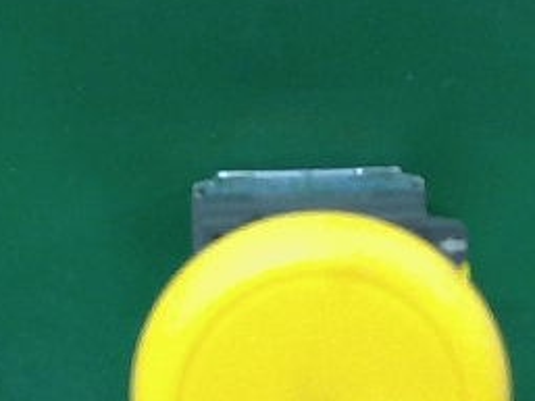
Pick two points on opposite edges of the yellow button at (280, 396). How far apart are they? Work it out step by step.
Real span: about 5.2 cm
Edge pixels: (132, 396), (508, 396)
Span in the image = 508 - 132 = 376 px
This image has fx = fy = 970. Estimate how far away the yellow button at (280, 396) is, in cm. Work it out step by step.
Depth = focal length * real span / span in the image = 970 * 5.2 / 376 = 13.4 cm
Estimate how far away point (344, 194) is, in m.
0.159
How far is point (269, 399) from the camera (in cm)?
12.7
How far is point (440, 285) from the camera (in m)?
0.129
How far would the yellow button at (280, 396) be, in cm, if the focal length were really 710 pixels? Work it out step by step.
Depth = focal length * real span / span in the image = 710 * 5.2 / 376 = 9.8 cm
